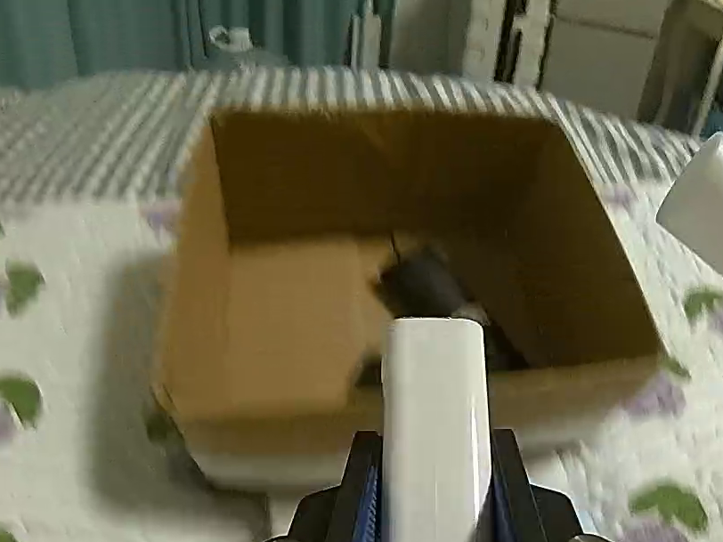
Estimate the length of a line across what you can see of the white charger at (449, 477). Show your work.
Actual size ~ 2.1 cm
Edges: (382, 477), (491, 477)
Size in pixels = 491 - 382 = 109 px
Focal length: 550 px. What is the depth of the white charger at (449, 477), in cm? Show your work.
Depth = focal length * actual size / size in pixels = 550 * 2.1 / 109 = 10.6 cm
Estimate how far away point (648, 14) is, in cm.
160.0
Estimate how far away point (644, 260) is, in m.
0.415
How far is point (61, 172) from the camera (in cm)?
37.1
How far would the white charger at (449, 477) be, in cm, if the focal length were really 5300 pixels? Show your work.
Depth = focal length * actual size / size in pixels = 5300 * 2.1 / 109 = 102.1 cm
